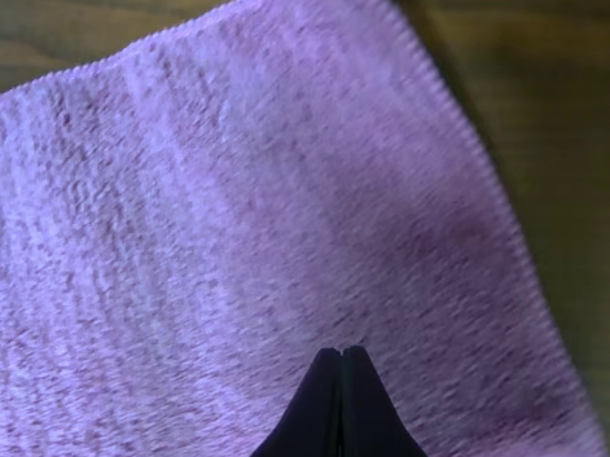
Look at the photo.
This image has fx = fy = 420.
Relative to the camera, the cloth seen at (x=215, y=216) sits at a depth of 5.2in.
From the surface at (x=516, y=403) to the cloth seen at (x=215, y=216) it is 4.1in.
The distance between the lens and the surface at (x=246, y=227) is 5.1in.
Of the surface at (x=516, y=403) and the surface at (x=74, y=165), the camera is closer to the surface at (x=516, y=403).
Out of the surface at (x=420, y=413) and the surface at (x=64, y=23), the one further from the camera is the surface at (x=64, y=23).
